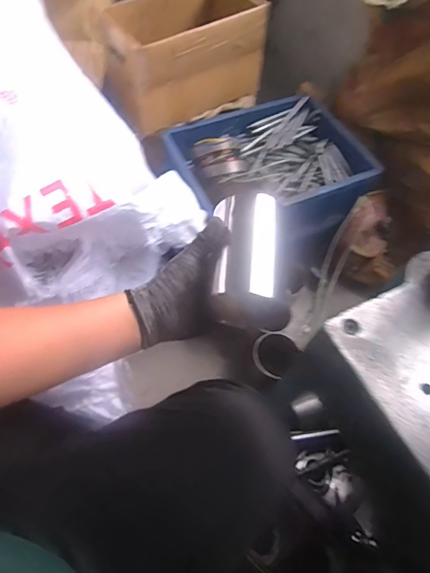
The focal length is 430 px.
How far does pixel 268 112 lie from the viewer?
1031 mm

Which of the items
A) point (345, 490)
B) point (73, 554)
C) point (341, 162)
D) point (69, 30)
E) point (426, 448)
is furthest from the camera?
point (69, 30)

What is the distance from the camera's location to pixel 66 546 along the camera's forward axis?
439mm

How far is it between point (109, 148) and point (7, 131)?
203 millimetres

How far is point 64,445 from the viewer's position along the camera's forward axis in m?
0.511

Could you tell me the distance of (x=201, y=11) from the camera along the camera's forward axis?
0.961 metres

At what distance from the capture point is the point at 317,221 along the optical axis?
38.05 inches

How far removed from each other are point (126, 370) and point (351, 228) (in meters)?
0.610

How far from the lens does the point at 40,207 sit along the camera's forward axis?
53.3 centimetres

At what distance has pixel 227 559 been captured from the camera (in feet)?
1.563

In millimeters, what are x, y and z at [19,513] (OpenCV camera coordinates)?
(-203, 232, 452)

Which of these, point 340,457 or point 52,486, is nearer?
point 52,486

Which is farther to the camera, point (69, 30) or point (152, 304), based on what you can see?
point (69, 30)

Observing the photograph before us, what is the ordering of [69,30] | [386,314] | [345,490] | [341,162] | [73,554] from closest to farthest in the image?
[73,554] → [386,314] → [345,490] → [341,162] → [69,30]

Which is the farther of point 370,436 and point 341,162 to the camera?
point 341,162

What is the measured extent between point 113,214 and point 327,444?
0.597 metres

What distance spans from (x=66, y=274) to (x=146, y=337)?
11.61 inches

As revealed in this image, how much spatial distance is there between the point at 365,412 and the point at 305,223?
0.389 m

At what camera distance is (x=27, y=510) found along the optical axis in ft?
1.498

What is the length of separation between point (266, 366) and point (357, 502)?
27.0cm

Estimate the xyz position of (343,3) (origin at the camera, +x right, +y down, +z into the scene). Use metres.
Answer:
(0.423, -0.934, 1.367)

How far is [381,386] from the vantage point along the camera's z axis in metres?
0.514

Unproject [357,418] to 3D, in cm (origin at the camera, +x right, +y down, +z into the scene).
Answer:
(26.5, 24.4, 86.2)
